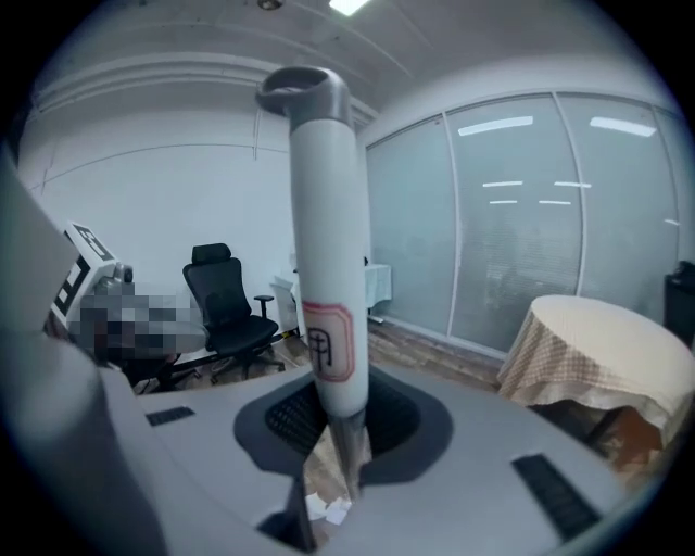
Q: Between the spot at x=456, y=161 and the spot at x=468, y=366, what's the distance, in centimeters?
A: 186.3
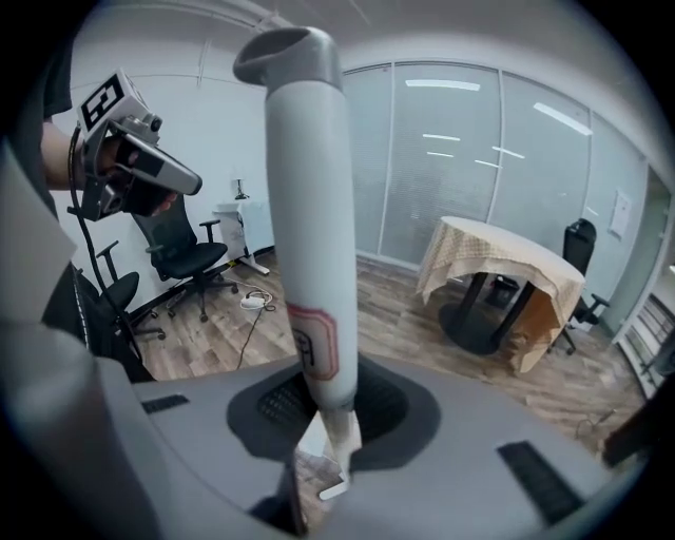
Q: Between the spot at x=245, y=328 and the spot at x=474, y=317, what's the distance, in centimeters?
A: 183.1
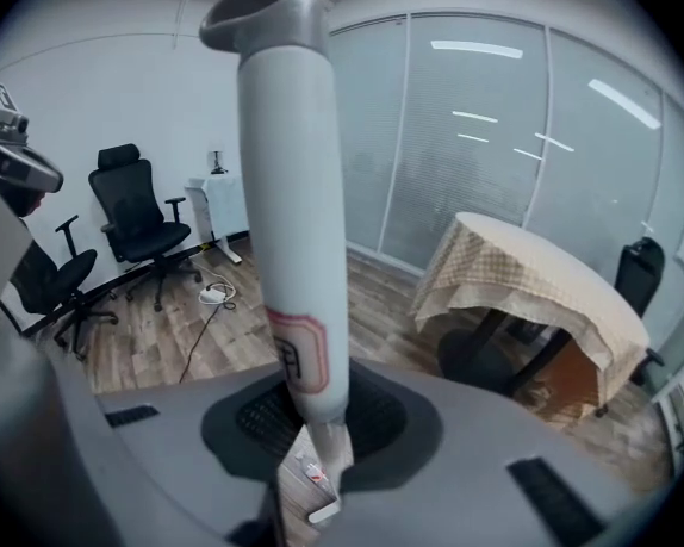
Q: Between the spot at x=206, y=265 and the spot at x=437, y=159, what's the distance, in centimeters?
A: 216.7
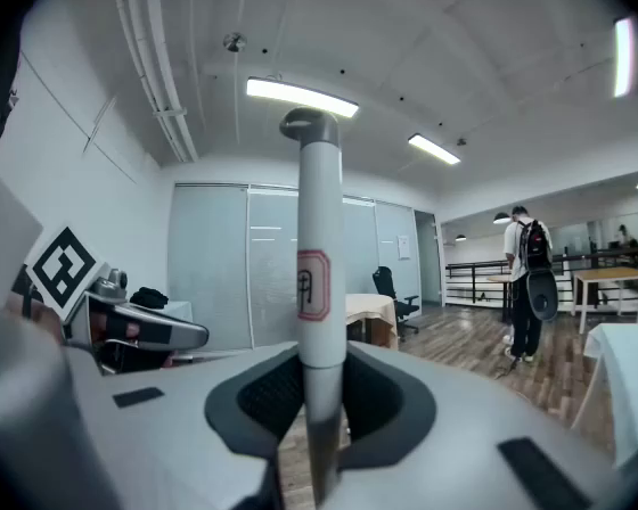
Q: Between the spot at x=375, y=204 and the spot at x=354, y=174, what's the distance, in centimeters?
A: 68.6
